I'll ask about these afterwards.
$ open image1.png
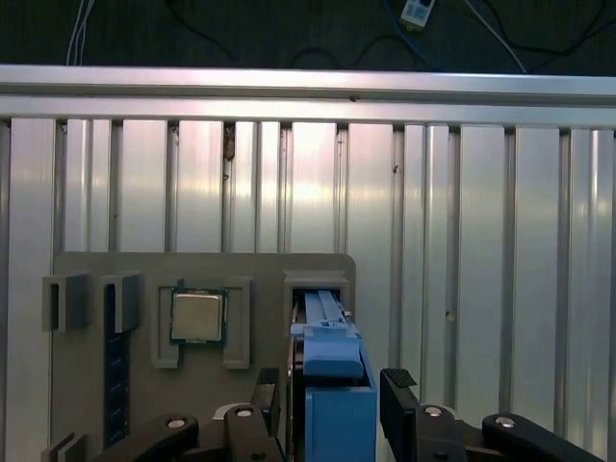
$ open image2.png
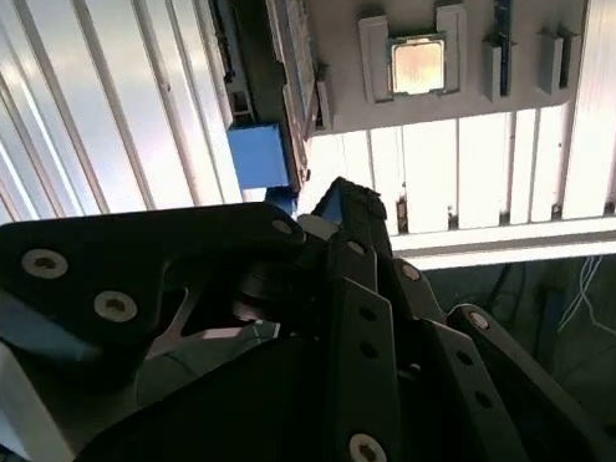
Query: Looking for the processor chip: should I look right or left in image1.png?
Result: left
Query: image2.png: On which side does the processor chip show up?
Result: right
